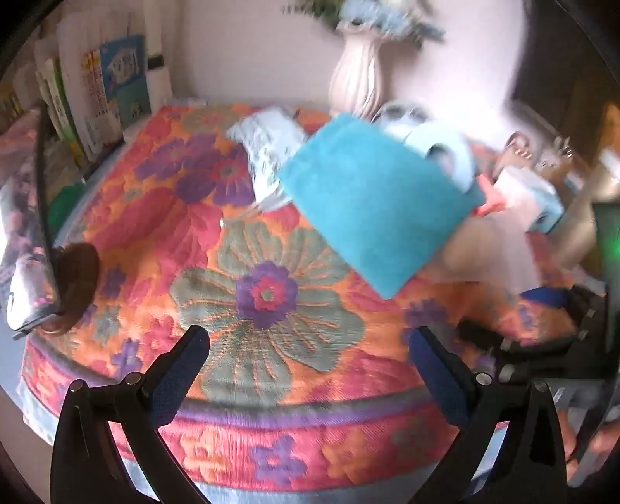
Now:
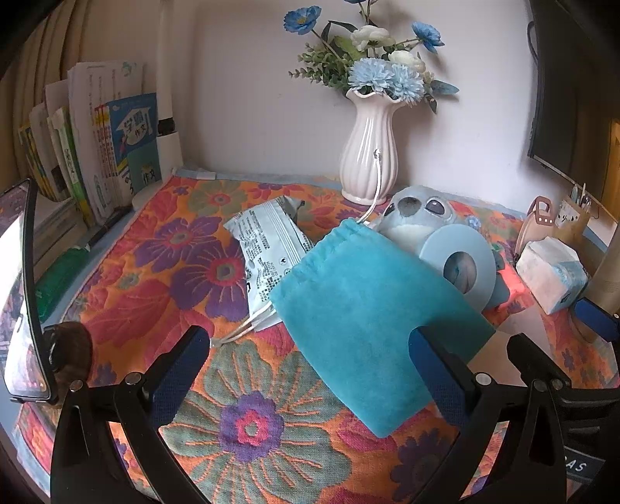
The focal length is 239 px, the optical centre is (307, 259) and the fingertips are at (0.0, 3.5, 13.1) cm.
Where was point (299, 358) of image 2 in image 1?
[306, 232]
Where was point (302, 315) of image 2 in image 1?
[309, 187]
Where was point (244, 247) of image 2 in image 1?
[248, 144]
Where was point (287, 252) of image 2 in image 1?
[289, 143]
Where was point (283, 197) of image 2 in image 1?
[280, 107]
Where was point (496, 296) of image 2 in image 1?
[474, 194]
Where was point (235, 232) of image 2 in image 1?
[237, 135]
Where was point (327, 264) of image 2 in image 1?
[328, 147]
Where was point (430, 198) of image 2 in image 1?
[414, 106]
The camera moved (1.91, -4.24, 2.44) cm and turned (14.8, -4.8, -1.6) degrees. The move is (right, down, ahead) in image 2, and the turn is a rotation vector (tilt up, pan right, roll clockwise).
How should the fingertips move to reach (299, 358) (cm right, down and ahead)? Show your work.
Same point in image 1: (306, 232)
Lens distortion: too large to triangulate
Estimated depth ~ 15.5 cm
Right of the camera ~ -0.5 cm
Down from the camera ~ 6.9 cm
Offset = (right, down, depth) - fingertips = (-0.5, 6.9, 15.5) - (0.0, 3.5, 13.1) = (-0.5, 3.4, 2.4) cm
Is that point where the fingertips would close? no
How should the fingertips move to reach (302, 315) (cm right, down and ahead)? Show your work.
Same point in image 1: (309, 187)
Lens distortion: small
Corrected for the turn = (309, 187) rotated by (-14.8, 4.8, 1.6) degrees = (330, 251)
Disparity in y = 251 - 315 = -64 px
Pixels from centre = 251 - 259 = -8 px
Depth = (focal length * move down - pixels from centre * move ahead) / disparity = (239 * (-4.24) - (-8) * 2.44) / (-64) = (-1013.36 - (-19.52)) / (-64) = -993.84 / (-64) = 15.5 cm
Right of the camera = (x - centre x) * depth / focal length = (302 - 307) * 15.5 / 239 = -0.3 cm
Down from the camera = (y - centre y) * depth / focal length = (315 - 259) * 15.5 / 239 = 3.6 cm
Offset = (right, down, depth) - fingertips = (-0.3, 3.6, 15.5) - (0.0, 3.5, 13.1) = (-0.3, 0.1, 2.4) cm
Is that point where the fingertips would close? no
